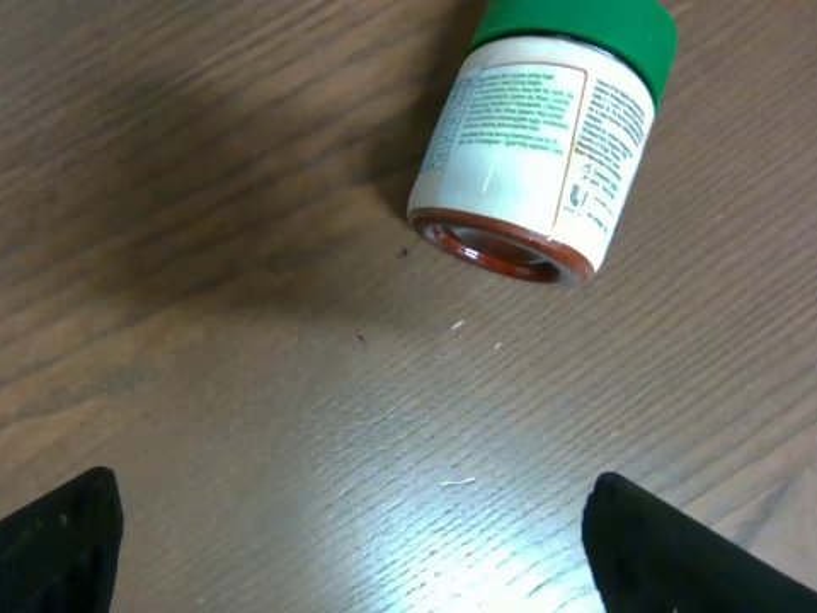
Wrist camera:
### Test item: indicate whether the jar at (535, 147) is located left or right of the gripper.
right

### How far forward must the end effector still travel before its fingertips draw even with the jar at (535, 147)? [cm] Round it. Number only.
9

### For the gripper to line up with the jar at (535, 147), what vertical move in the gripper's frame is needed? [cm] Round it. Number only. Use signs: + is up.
4

